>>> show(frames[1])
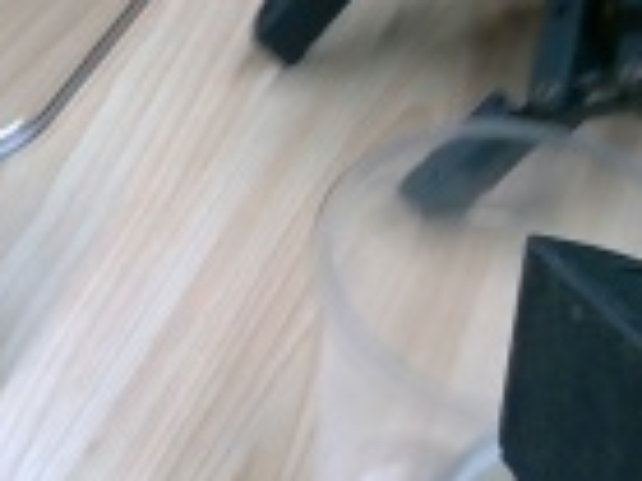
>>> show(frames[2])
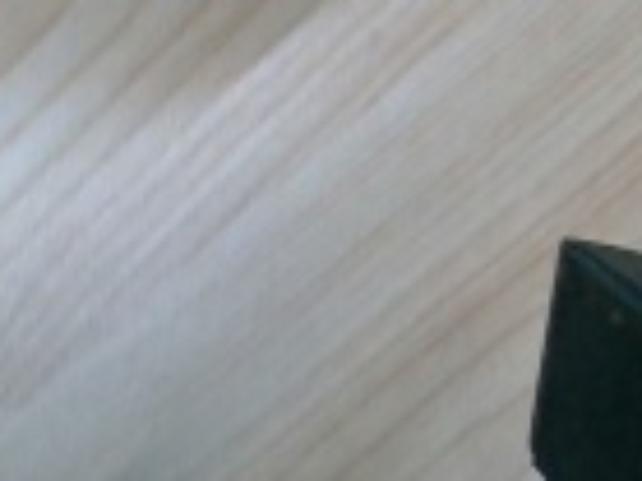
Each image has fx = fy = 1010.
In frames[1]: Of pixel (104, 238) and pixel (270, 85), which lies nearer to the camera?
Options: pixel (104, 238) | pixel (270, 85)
pixel (104, 238)
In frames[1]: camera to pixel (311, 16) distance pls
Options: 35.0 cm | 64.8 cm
35.0 cm
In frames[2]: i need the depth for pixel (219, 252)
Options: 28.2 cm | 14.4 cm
14.4 cm
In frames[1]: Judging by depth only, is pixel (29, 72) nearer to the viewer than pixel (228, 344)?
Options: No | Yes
No
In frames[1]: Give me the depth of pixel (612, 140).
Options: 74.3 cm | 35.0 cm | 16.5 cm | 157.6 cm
35.0 cm
